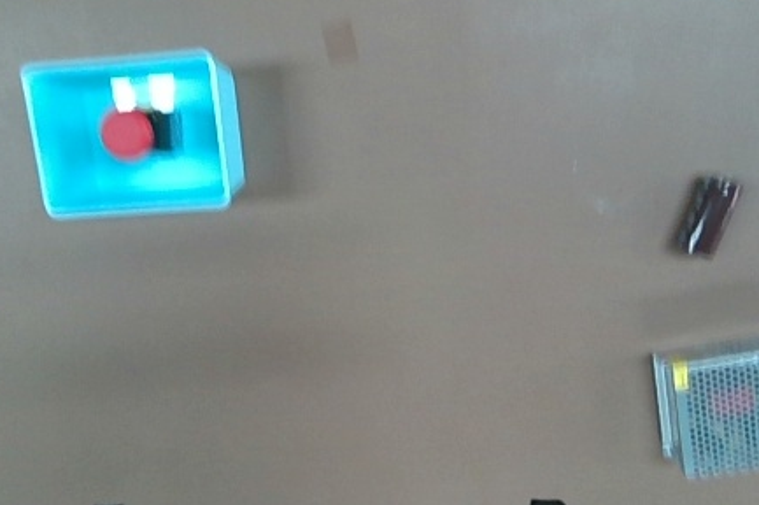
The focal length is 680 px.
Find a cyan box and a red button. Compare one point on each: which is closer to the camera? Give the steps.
Cyan box: at (184, 153), depth ≈ 56.3 cm
Red button: at (127, 130), depth ≈ 48.3 cm
Comparison: 48.3 < 56.3
Closer to the camera: red button
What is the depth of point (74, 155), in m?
0.54
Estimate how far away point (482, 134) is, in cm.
54.3
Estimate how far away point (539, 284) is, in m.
0.57
